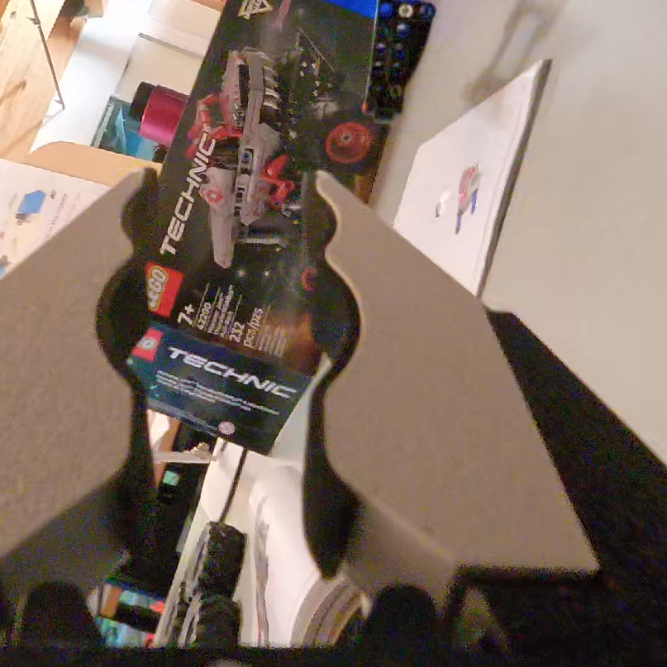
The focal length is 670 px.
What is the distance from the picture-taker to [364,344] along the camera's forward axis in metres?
0.092

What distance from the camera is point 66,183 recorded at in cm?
58.2

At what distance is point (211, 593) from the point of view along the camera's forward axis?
434 mm

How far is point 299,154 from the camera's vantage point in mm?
447

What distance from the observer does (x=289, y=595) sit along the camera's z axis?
257 mm

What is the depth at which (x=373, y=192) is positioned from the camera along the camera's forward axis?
45.7 cm

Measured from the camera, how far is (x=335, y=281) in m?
0.103

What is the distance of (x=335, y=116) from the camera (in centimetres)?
45.6
